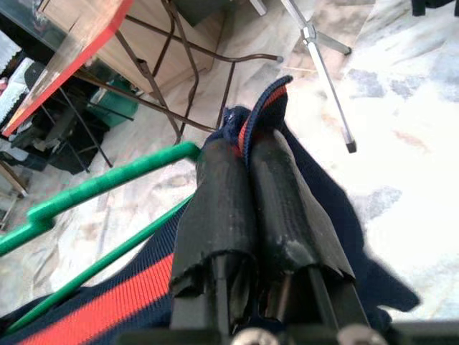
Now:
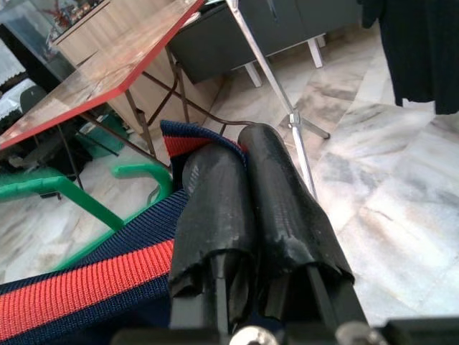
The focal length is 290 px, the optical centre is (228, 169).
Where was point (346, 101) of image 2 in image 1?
[365, 6]
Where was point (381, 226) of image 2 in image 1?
[422, 135]
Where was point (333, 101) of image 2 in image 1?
[350, 10]
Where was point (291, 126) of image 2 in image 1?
[307, 42]
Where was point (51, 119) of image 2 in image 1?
[50, 85]
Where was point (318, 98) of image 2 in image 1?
[333, 10]
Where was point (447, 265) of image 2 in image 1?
out of view
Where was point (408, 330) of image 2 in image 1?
on the gripper
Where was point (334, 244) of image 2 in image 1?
on the gripper
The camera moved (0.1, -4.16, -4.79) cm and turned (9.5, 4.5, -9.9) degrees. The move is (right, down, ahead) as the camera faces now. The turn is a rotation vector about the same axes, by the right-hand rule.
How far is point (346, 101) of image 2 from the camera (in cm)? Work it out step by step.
Match in image 1: (365, 6)
Lens distortion: small
With the camera's turn undone = (365, 6) rotated by (-9.5, -4.5, 9.9) degrees = (349, 89)
Parallax in y = 89 - 101 = -12 px
Pixels from centre = 89 - 169 = -80 px
Depth = (focal length · move down - pixels from centre · move ahead) / parallax = (290 · (-4.16) - (-80) · (-4.79)) / (-12) = (-1206.4 - 383.2) / (-12) = -1589.6 / (-12) = 132.5 cm
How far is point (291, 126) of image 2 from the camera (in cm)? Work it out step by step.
Match in image 1: (307, 42)
Lens distortion: small
With the camera's turn undone = (307, 42) rotated by (-9.5, -4.5, 9.9) degrees = (295, 110)
Parallax in y = 110 - 126 = -16 px
Pixels from centre = 110 - 169 = -59 px
Depth = (focal length · move down - pixels from centre · move ahead) / parallax = (290 · (-4.16) - (-59) · (-4.79)) / (-16) = (-1206.4 - 282.61) / (-16) = -1489.01 / (-16) = 93.1 cm
